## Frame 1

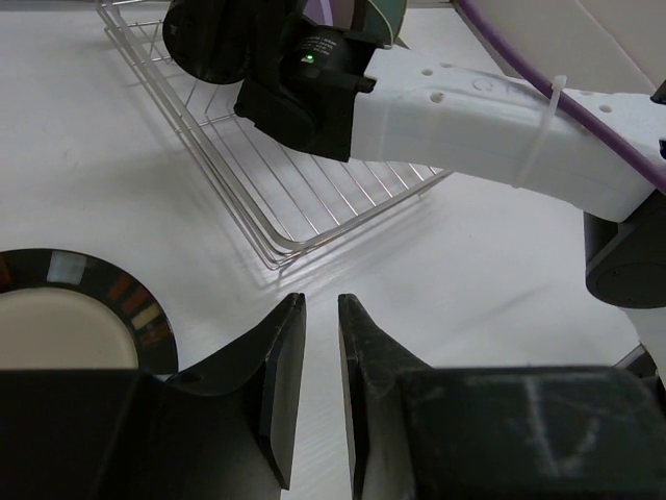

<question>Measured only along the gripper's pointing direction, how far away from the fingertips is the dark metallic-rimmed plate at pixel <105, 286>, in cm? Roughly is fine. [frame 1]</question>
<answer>Roughly 12 centimetres</answer>
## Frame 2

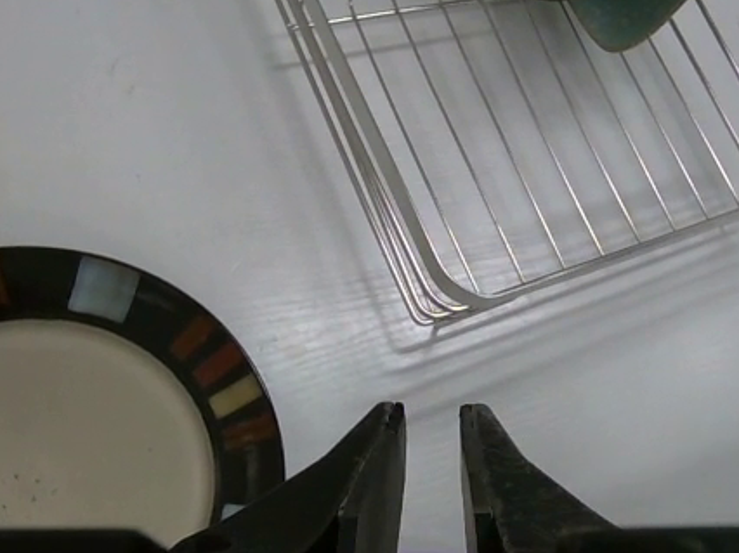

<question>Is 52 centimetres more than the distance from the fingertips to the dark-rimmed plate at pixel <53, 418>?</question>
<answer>Yes</answer>
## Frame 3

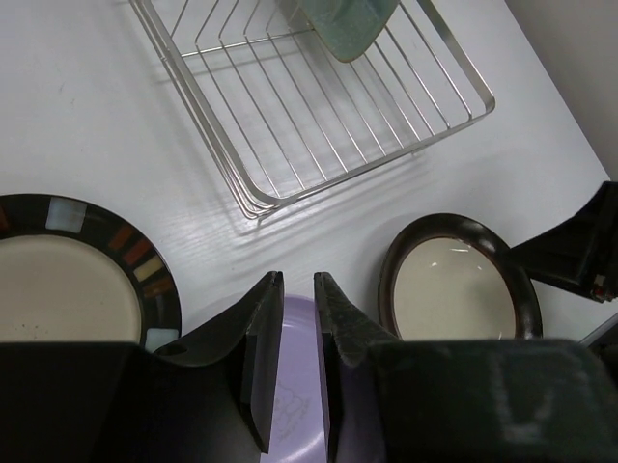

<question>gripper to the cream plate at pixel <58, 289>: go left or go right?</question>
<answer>Left</answer>
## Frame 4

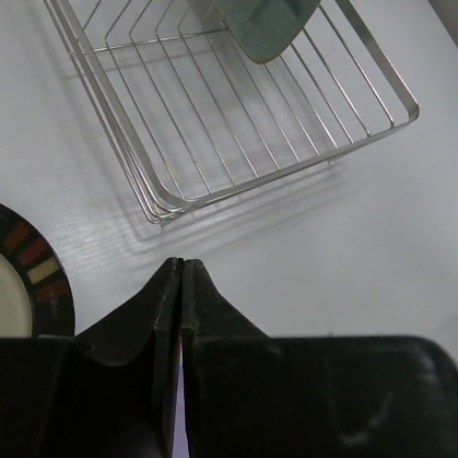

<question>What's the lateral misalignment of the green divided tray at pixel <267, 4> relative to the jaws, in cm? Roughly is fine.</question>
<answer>8 centimetres right</answer>
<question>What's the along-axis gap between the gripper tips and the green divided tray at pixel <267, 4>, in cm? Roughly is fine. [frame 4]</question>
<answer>Roughly 38 centimetres</answer>
